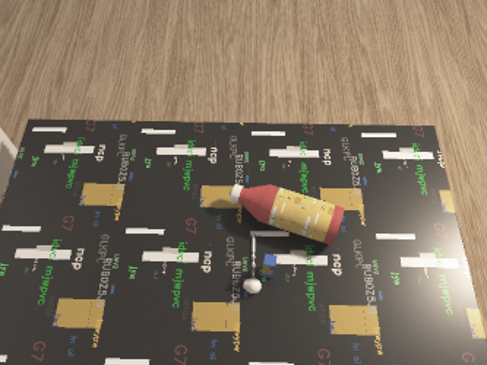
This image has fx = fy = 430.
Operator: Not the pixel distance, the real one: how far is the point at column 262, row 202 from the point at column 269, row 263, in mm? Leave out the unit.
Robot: 99
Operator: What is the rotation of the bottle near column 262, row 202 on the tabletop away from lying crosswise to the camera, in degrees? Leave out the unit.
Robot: 20
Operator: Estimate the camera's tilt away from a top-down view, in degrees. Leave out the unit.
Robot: 31
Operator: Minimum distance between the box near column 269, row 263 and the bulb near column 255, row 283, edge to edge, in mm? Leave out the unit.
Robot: 12
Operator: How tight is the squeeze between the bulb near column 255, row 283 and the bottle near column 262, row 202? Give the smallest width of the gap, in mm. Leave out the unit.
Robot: 90
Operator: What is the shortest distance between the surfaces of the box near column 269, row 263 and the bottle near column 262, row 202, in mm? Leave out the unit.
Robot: 57
